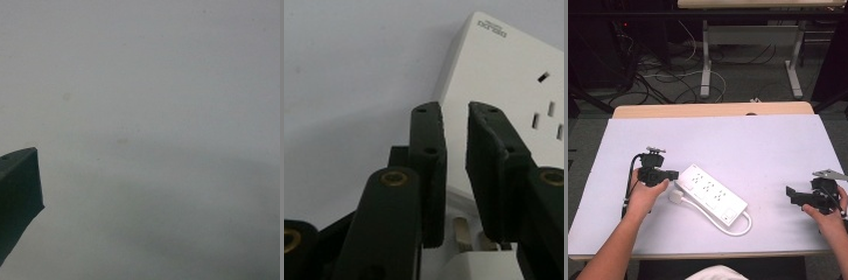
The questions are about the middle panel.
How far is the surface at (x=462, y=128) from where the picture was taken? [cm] 12.2 centimeters
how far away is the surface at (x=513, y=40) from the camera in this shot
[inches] 6.0 inches
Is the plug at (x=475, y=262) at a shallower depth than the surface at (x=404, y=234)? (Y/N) N
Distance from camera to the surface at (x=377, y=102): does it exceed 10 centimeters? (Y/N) Y
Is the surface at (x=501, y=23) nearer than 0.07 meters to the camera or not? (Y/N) N
